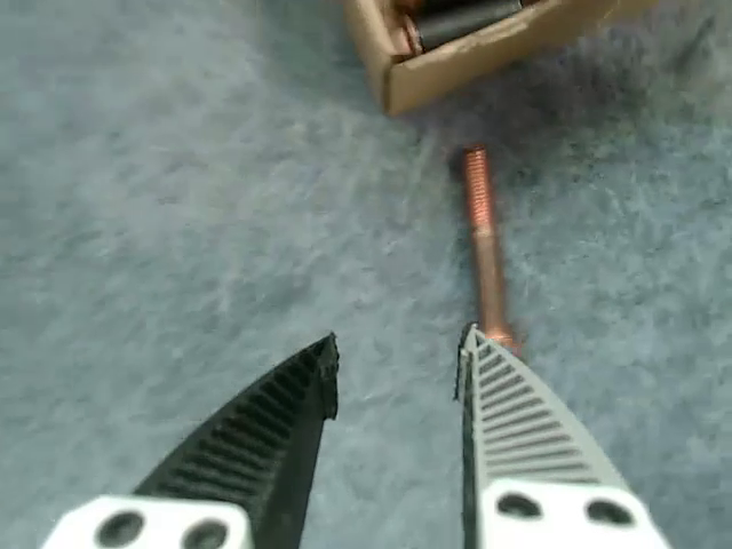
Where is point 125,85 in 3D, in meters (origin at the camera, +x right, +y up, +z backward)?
(-0.092, 0.072, -0.198)

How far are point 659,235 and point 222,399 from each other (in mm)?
168

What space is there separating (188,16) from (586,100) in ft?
0.496

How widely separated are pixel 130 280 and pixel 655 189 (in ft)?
0.636

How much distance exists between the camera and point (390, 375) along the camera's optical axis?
18.7cm

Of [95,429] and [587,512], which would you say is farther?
[95,429]

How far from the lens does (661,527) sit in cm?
18.0

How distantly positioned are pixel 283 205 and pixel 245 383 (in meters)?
0.068

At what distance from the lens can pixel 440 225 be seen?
188 millimetres

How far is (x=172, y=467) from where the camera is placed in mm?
85

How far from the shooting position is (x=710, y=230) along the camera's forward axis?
0.594ft

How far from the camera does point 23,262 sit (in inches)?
7.82

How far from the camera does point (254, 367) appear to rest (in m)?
0.191

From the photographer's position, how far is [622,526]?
0.243 feet

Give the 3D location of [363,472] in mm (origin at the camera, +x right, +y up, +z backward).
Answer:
(-1, -72, -187)

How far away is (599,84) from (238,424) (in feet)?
0.556

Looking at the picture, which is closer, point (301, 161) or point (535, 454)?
point (535, 454)

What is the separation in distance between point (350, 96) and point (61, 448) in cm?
17.1

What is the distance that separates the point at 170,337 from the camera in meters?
0.193

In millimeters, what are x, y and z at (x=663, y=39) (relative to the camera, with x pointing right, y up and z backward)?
(106, 84, -184)
